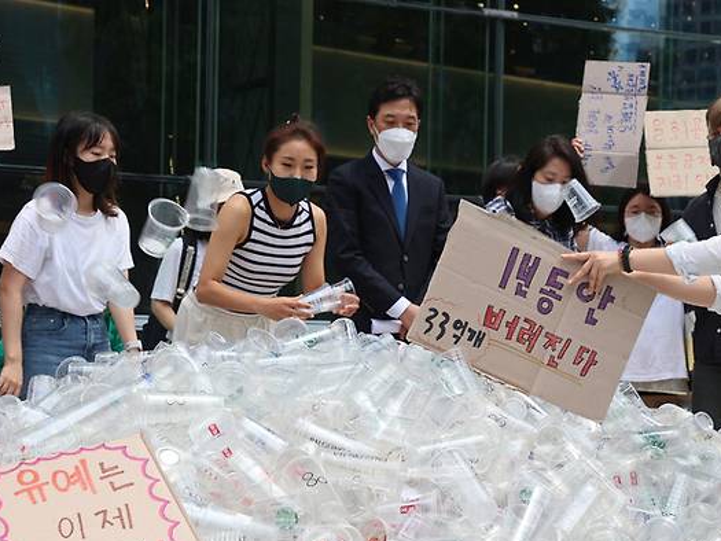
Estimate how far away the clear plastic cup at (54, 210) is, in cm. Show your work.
Endpoints: (53, 182), (53, 232)
Physical size ≈ 18.2 cm
Apparent size = 232 - 182 = 50 px
Focal length ≈ 1330 px
Depth = focal length · physical size / apparent size = 1330 · 18.2 / 50 = 484.1 cm
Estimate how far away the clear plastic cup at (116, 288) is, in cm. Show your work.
Endpoints: (85, 275), (139, 295)
Physical size ≈ 21.1 cm
Apparent size = √((139 - 85)² + (295 - 275)²) = 58 px
Depth = focal length · physical size / apparent size = 1330 · 21.1 / 58 = 483.8 cm
